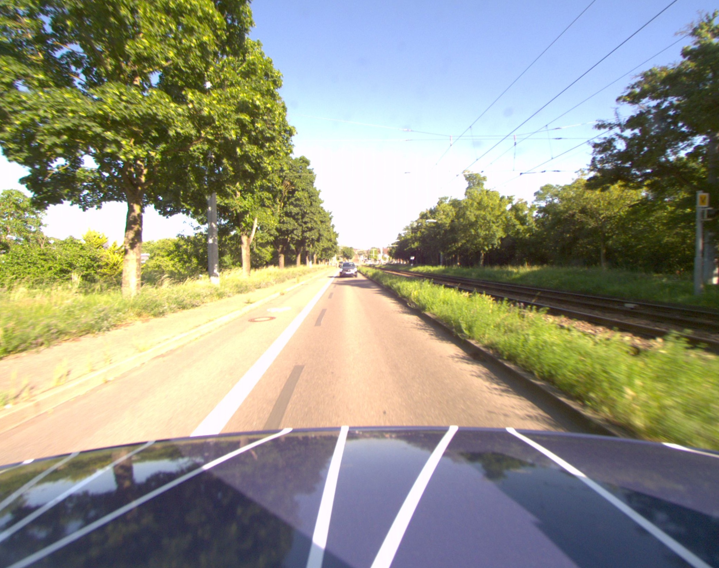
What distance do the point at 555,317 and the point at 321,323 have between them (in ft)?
21.5

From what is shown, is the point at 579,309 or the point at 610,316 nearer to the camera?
the point at 610,316

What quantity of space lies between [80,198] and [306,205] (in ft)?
68.8

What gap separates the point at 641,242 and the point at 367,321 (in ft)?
97.9

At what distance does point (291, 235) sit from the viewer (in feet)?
102

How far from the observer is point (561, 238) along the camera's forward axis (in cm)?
3888

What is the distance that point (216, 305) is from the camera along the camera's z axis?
1215 centimetres

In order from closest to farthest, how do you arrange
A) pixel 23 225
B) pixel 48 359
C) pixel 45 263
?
1. pixel 48 359
2. pixel 45 263
3. pixel 23 225

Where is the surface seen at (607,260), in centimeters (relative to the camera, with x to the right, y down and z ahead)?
(2287, -219, 3073)

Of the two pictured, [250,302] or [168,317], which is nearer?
[168,317]

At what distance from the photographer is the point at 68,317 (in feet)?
20.7

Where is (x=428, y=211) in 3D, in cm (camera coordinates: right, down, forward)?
(1336, -1420, 6287)

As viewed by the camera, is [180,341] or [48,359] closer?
[48,359]

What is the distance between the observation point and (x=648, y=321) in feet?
27.3

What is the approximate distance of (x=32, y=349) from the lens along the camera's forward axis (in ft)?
17.2

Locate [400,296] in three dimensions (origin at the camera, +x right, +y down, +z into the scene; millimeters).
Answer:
(1554, 483, 12660)

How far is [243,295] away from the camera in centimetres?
1551

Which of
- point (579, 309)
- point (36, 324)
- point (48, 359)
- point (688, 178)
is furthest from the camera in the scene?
point (688, 178)

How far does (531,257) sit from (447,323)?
4029 centimetres

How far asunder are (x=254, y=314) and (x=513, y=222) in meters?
39.3

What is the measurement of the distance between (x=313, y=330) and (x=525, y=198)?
137 feet

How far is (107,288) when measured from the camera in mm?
12771

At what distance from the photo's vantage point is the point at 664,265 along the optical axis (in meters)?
25.5
